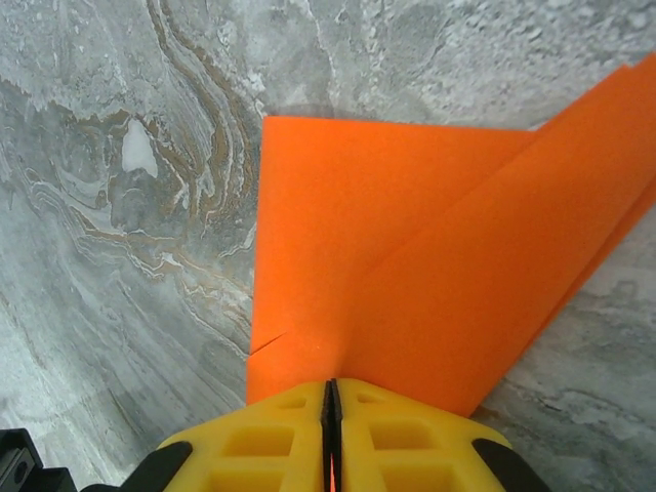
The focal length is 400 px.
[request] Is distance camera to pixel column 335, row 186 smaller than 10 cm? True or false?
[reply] True.
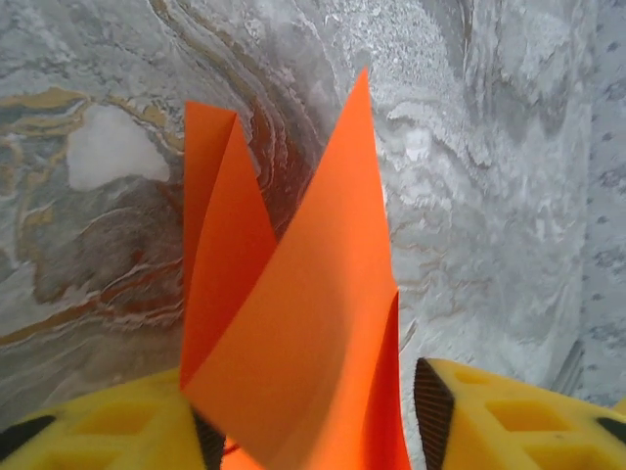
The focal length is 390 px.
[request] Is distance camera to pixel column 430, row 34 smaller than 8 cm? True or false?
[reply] False.
